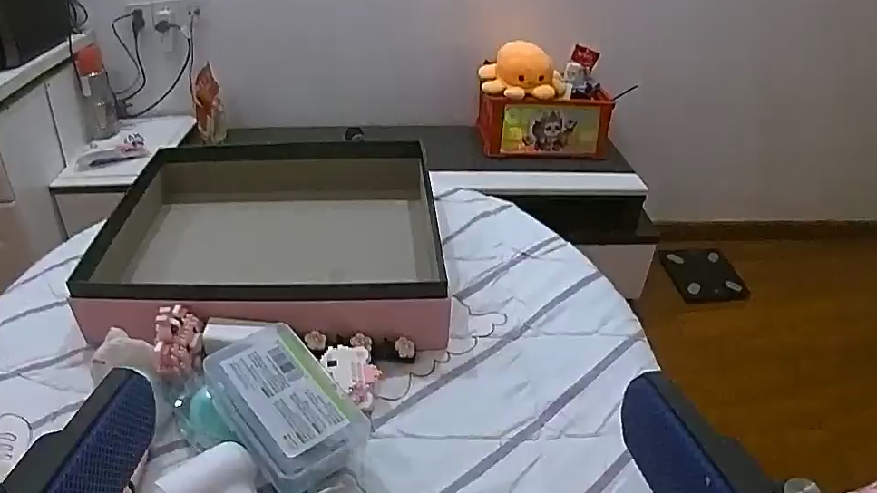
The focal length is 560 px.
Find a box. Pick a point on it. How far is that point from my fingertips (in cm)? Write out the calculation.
Where the fingertips would meet: at (389, 372), depth ≈ 12.9 cm
Box: at (513, 126), depth ≈ 134.1 cm
Ahead = object depth − fingertip depth = 134.1 − 12.9 = 121.2 cm
Right of the fingertips ≈ 31.6 cm
Down from the fingertips ≈ -26.2 cm
Straight-line distance = √(ahead² + right² + down²) = √(121.2² + 31.6² + (-26.2)²) = 128.0 cm
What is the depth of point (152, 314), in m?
0.373
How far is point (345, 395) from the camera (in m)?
0.296
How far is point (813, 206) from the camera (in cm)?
169.5
